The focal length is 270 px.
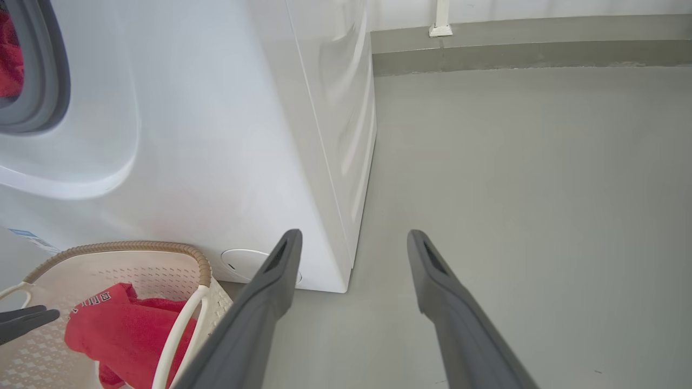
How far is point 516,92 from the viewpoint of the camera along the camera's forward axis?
726 mm

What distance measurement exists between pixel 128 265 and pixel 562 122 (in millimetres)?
914

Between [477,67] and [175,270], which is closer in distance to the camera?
[175,270]

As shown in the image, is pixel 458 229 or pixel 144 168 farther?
pixel 458 229

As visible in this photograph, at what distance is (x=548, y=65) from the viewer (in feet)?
2.582

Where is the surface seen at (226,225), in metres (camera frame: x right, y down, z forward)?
(-0.132, 0.009, 0.290)

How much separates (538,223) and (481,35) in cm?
75.1

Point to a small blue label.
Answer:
(32, 239)

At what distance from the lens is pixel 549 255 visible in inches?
16.03

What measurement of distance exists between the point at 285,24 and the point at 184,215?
0.223m

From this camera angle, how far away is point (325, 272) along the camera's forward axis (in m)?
0.344

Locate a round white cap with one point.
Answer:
(240, 263)

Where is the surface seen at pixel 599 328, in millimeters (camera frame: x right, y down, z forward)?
(333, 147, 330)

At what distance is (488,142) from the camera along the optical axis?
0.604 meters

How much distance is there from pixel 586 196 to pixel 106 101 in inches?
27.08

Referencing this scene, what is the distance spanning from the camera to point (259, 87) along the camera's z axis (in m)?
0.160

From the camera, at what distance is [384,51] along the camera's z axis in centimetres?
88.8

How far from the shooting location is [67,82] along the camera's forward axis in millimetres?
200

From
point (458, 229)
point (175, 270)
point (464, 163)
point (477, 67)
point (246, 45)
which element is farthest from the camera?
point (477, 67)

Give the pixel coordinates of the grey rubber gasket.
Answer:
(51, 81)
